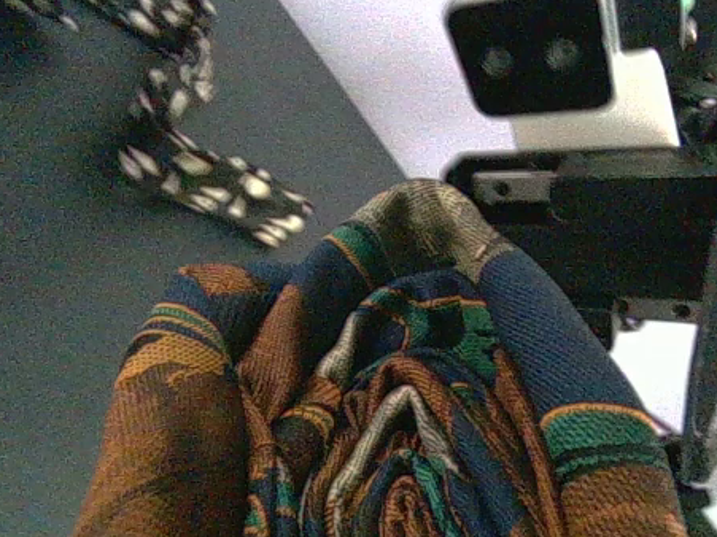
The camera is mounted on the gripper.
(1) Point column 363, row 0 to point column 460, row 162, how far? Answer in m. Reply in plain English.
Solution: The distance separating point column 363, row 0 and point column 460, row 162 is roughly 0.400 m.
(2) Point column 401, row 289 to point column 574, row 355, how far? Answer in m. Reply in plain English.
Solution: The distance separating point column 401, row 289 and point column 574, row 355 is roughly 0.028 m.
(3) Point column 706, row 329 to point column 272, row 490, how far? Answer in m. Reply in plain English.
Solution: The distance separating point column 706, row 329 and point column 272, row 490 is roughly 0.109 m.
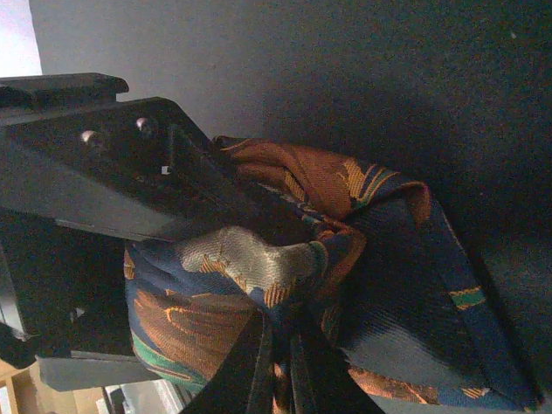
(4) Point column 388, row 242 to point column 179, row 92, how far? Answer in m. Reply in plain English.
Solution: The distance separating point column 388, row 242 and point column 179, row 92 is roughly 0.137 m.
(5) Point column 215, row 159 to point column 468, row 210, how far? Answer in m. Reply in plain English.
Solution: The distance separating point column 215, row 159 and point column 468, row 210 is roughly 0.072 m.
(6) Point column 51, row 132 to point column 233, row 171, how far? Answer in m. Reply in plain English.
Solution: The distance separating point column 51, row 132 and point column 233, row 171 is roughly 0.051 m.
